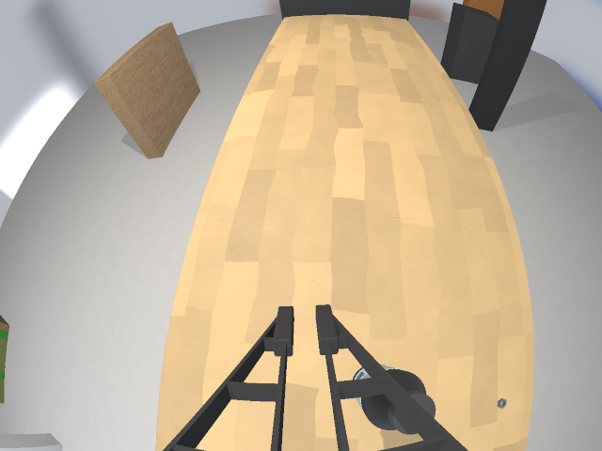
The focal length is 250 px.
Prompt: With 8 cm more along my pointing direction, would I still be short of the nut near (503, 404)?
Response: Nope

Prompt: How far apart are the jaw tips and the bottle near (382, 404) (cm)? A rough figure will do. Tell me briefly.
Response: The bottle near (382, 404) sits 11 cm from the gripper's fingertips.

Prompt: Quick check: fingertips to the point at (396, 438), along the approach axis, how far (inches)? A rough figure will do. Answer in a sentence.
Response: Depth-wise, along the approach, the point at (396, 438) lies in front of the fingers by 3 in.

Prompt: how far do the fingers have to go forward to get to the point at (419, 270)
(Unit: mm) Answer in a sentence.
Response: For the fingertips to be even with the point at (419, 270), the arm must advance 201 mm.

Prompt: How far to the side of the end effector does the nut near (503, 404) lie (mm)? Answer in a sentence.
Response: To be in line with the nut near (503, 404), the fingertips should slide 281 mm to the right.

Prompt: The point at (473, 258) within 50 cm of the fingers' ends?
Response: Yep

